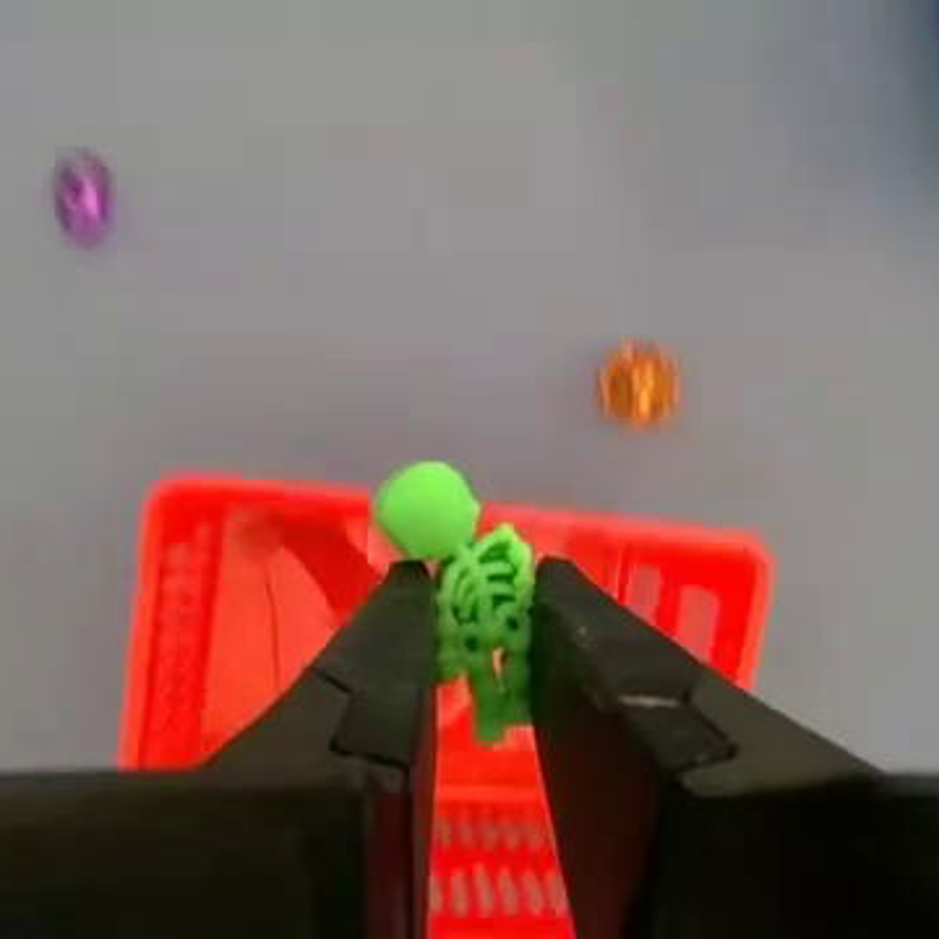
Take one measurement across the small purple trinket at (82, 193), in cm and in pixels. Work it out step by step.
True size ≈ 2.6 cm
Edges: (82, 149), (82, 246)
Size in pixels = 246 - 149 = 97 px
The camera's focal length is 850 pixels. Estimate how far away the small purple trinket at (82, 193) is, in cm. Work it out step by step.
Depth = focal length · true size / size in pixels = 850 · 2.6 / 97 = 22.8 cm
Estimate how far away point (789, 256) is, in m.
0.268
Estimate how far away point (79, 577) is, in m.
0.241
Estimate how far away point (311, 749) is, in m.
0.061
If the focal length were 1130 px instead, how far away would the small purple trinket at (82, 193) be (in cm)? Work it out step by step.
Depth = focal length · true size / size in pixels = 1130 · 2.6 / 97 = 30.3 cm
